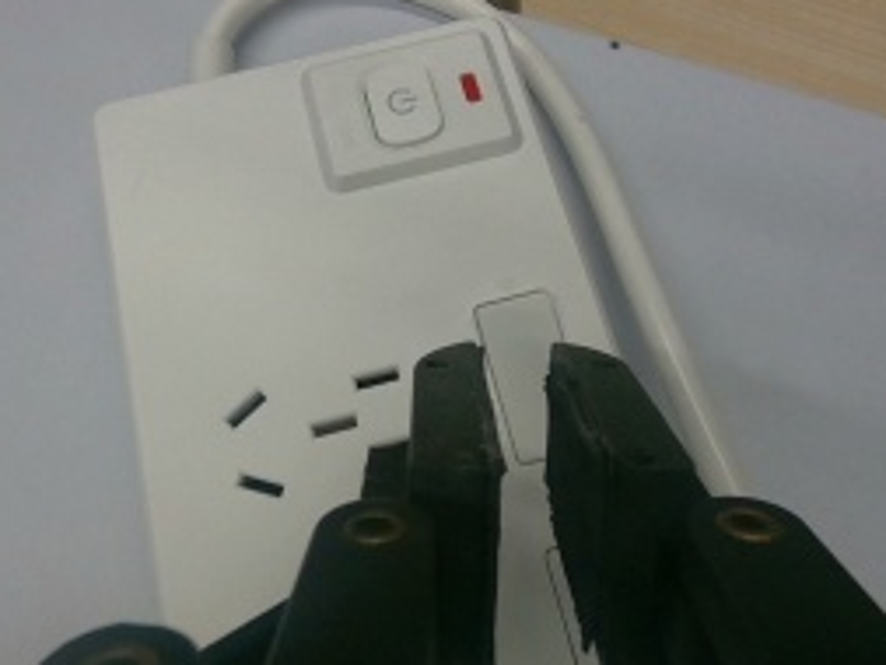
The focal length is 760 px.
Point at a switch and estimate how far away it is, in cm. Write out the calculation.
Pixel: (400, 85)
Edges: (373, 114), (433, 94)
Apparent size = √((433 - 373)² + (114 - 94)²) = 63 px
Actual size ≈ 1.2 cm
Depth = focal length × actual size / apparent size = 760 × 1.2 / 63 = 14.5 cm
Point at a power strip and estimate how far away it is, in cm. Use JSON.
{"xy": [341, 236], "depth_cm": 14.1}
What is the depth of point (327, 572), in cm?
6.6
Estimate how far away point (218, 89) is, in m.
0.151
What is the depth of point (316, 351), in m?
0.135
